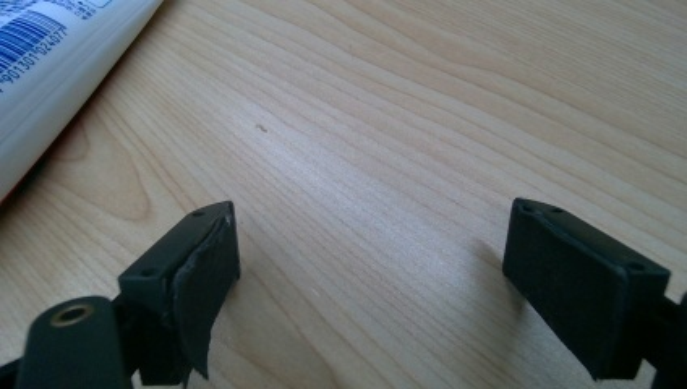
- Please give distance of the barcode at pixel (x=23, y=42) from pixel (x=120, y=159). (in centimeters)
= 4.3
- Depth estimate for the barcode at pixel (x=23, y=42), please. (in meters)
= 0.109
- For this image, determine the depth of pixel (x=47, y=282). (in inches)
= 4.0
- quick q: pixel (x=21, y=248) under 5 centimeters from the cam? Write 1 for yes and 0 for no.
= 0
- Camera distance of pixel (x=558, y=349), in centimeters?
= 9.4
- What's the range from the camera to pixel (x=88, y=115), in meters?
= 0.132
